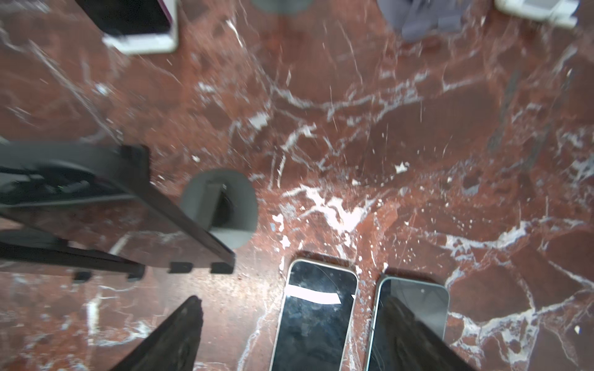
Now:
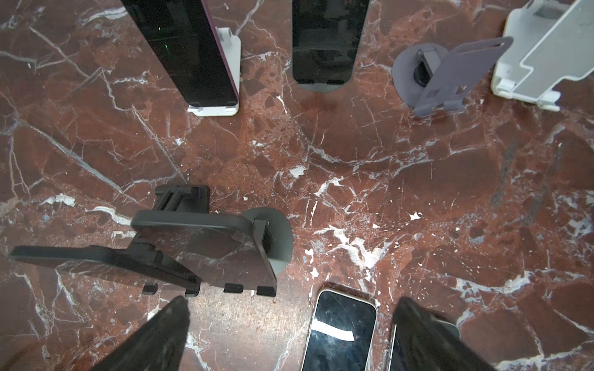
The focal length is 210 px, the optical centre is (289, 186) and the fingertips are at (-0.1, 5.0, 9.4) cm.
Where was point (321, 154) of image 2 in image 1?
[288, 97]
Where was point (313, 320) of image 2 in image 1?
[286, 294]
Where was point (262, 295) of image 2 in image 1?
[218, 272]
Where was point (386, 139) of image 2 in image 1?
[367, 75]
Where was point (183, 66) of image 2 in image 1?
out of view
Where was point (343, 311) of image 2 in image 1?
[319, 282]
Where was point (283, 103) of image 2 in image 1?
[235, 31]
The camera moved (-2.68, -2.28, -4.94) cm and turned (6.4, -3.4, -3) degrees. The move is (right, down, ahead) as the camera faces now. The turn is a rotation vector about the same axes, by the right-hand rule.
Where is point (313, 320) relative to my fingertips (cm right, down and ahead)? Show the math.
In image 1: (286, 294)
Lens distortion: small
Corrected for the turn = (286, 294) rotated by (-6.4, 3.4, 3) degrees = (292, 326)
Disparity in x = 292 − 313 = -21 px
Pixels from centre = 292 − 289 = 3 px
Depth = (focal length × move right − pixels from centre × move ahead) / disparity = (210 × (-2.68) − 3 × (-4.94)) / (-21) = (-562.8 − (-14.82)) / (-21) = -547.98 / (-21) = 26.1 cm
Right of the camera ≈ 3.1 cm
Down from the camera ≈ 15.5 cm
Offset = (right, down, depth) − fingertips = (3.1, 15.5, 26.1) − (-0.1, 5.0, 9.4) = (3.2, 10.5, 16.7) cm
Between the fingers? no
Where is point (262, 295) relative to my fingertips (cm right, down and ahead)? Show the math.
In image 1: (218, 272)
Lens distortion: small
Corrected for the turn = (218, 272) rotated by (-6.4, 3.4, 3) degrees = (223, 295)
Disparity in x = 223 − 262 = -39 px
Pixels from centre = 223 − 289 = -66 px
Depth = (focal length × move right − pixels from centre × move ahead) / disparity = (210 × (-2.68) − (-66) × (-4.94)) / (-39) = (-562.8 − 326.04) / (-39) = -888.84 / (-39) = 22.8 cm
Right of the camera ≈ -2.9 cm
Down from the camera ≈ 11.0 cm
Offset = (right, down, depth) − fingertips = (-2.9, 11.0, 22.8) − (-0.1, 5.0, 9.4) = (-2.8, 6.0, 13.4) cm
Between the fingers? no
